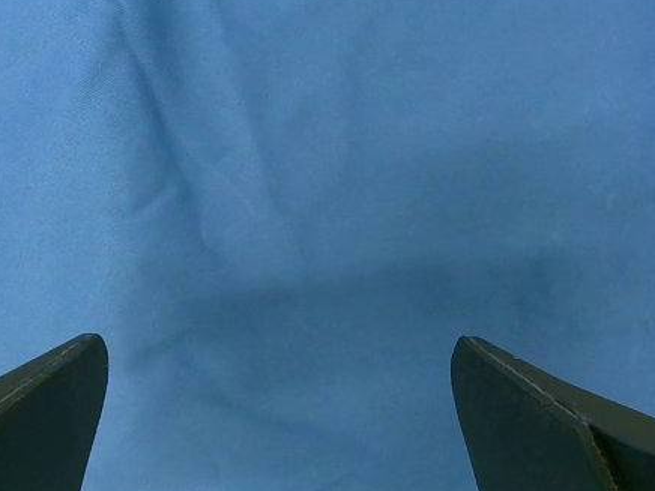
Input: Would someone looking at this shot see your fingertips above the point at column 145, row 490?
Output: yes
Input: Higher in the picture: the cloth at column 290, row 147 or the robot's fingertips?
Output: the cloth at column 290, row 147
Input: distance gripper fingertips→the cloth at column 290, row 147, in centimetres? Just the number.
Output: 9.7
